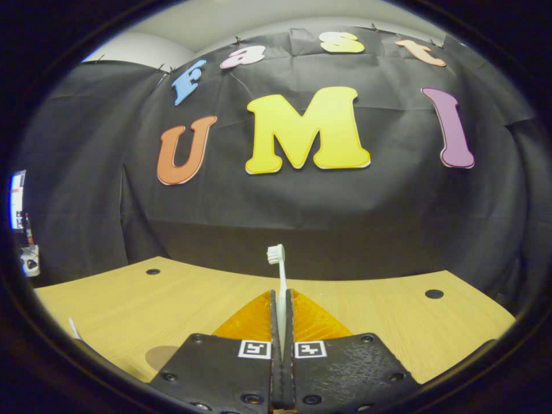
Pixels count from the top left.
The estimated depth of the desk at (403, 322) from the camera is 22 centimetres.
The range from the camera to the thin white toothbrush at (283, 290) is 14 centimetres.
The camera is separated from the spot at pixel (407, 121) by 37 centimetres.
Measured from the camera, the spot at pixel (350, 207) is 44 centimetres away.
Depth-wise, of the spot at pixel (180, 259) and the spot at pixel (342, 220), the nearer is the spot at pixel (342, 220).
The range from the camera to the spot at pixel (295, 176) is 51 centimetres.
